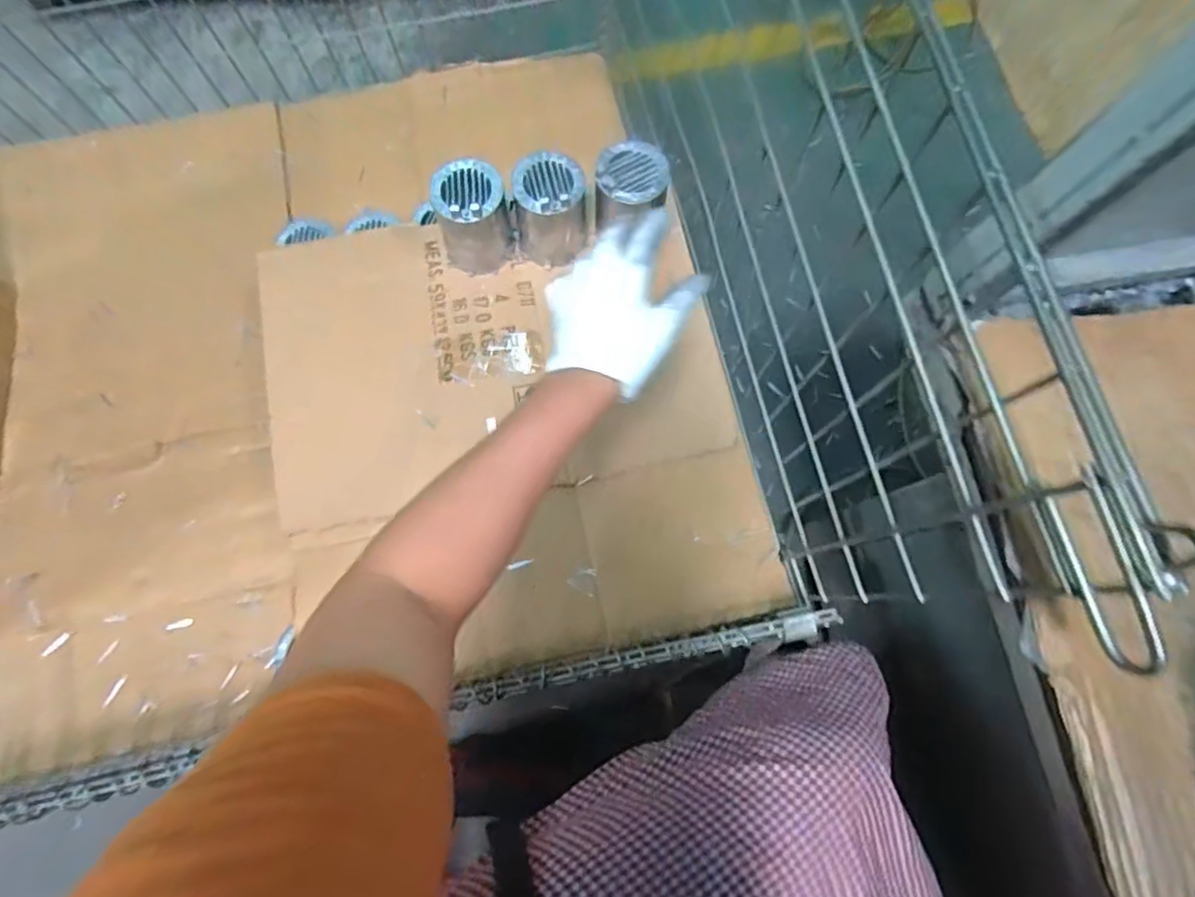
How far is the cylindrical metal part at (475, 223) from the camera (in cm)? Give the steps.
Opposite edges: (460, 158), (480, 274)
True span ≈ 14.8 cm
Apparent span = √((480 − 460)² + (274 − 158)²) = 118 px
Focal length ≈ 610 px
Depth = focal length × true span / apparent span = 610 × 14.8 / 118 = 76.5 cm
